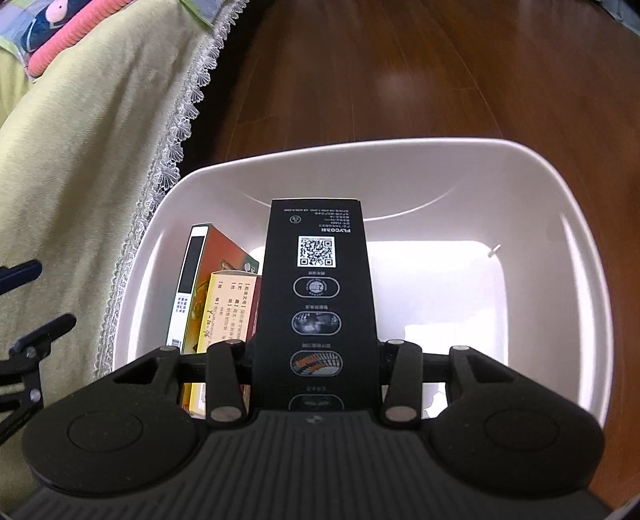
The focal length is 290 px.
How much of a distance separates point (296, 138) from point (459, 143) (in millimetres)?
487

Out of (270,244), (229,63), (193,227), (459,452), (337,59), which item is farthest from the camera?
(229,63)

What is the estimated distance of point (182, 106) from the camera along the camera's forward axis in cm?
48.6

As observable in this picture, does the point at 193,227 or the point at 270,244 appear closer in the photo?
the point at 270,244

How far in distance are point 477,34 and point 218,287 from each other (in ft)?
3.076

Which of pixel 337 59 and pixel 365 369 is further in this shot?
pixel 337 59

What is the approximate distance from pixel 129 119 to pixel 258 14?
108.8cm

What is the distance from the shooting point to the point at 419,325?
224mm

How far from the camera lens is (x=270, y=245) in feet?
0.374

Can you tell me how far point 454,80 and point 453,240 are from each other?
0.522 meters

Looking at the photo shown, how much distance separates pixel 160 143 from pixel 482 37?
874 mm

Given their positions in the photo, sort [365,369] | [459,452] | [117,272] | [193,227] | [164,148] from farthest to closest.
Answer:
[164,148] > [117,272] > [193,227] > [365,369] > [459,452]

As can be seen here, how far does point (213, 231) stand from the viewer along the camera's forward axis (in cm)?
22.1

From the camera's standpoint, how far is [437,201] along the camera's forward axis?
199 mm

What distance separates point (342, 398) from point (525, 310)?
17.4 cm

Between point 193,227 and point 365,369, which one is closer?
point 365,369

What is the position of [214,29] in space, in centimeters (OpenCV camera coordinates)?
(-25.0, -57.9, 57.1)

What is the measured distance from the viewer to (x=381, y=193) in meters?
0.204

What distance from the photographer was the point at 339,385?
3.27 inches

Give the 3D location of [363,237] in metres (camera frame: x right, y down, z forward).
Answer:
(0.020, -0.007, 0.117)

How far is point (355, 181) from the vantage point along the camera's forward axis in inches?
7.80

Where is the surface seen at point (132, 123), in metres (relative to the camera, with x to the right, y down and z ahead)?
(-0.280, -0.206, 0.368)

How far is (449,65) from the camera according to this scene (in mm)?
554
